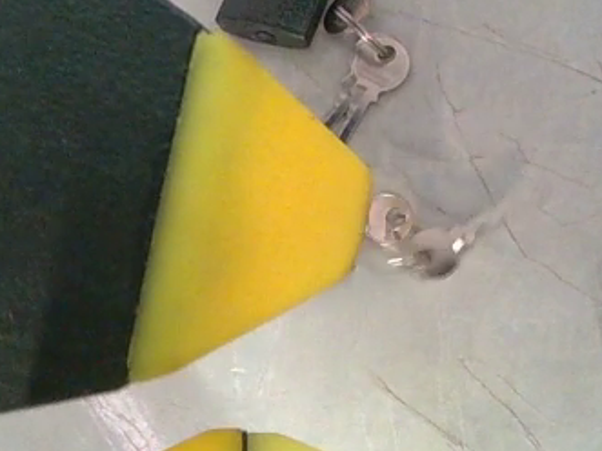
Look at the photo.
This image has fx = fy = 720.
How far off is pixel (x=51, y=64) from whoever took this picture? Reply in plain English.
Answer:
Pixel (x=51, y=64) lies at roughly 6.0 centimetres from the camera.
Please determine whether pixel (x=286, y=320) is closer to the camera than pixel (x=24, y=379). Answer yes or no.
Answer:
no
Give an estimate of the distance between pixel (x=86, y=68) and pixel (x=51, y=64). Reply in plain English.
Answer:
Taking depth into account, pixel (x=86, y=68) and pixel (x=51, y=64) are 0.3 centimetres apart.
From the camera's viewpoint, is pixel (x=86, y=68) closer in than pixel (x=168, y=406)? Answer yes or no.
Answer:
yes
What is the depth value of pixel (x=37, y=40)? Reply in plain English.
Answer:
From the viewpoint of this photo, pixel (x=37, y=40) is 5.9 centimetres away.
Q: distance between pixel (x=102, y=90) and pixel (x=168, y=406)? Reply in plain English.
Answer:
The straight-line distance between pixel (x=102, y=90) and pixel (x=168, y=406) is 15.9 centimetres.
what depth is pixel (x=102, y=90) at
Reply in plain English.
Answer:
The depth of pixel (x=102, y=90) is 6.3 centimetres.
